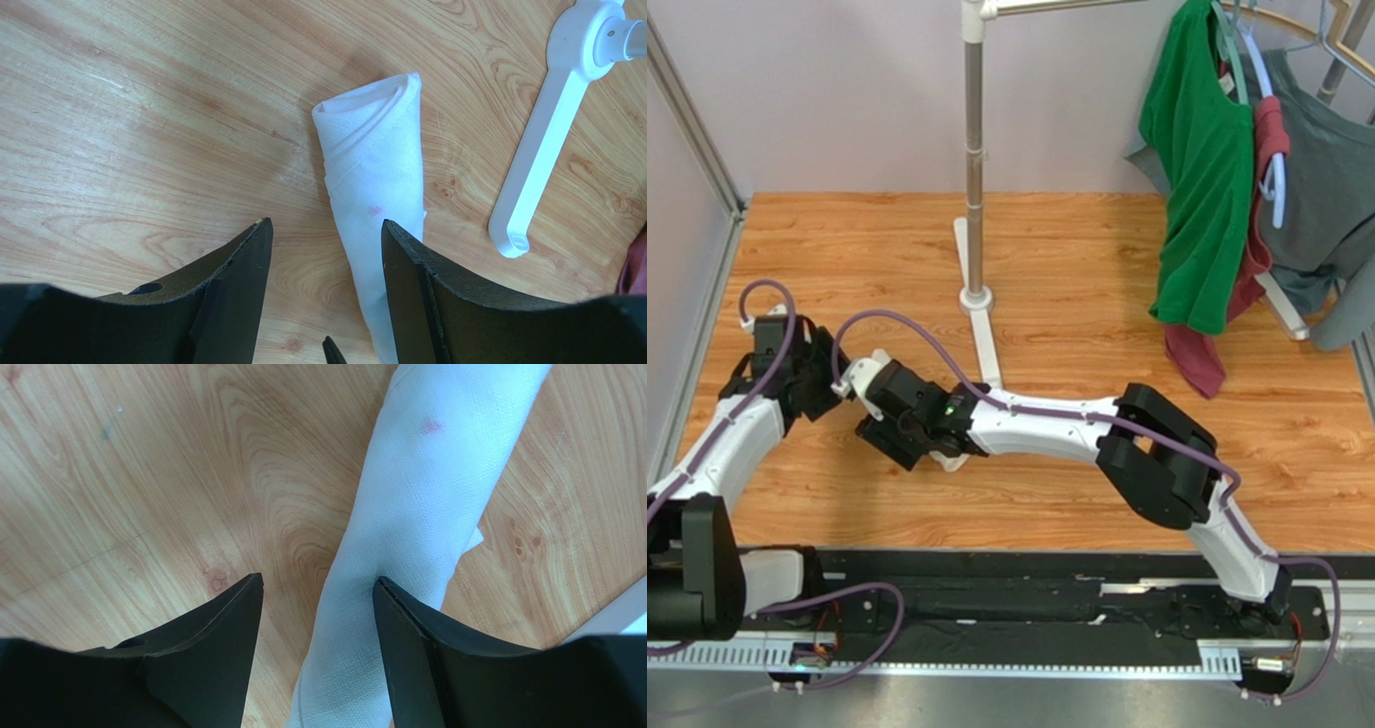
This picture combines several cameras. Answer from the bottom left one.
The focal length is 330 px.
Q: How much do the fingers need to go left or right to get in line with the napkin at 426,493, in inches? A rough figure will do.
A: right by 2in
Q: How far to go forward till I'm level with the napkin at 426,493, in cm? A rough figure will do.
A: 2cm
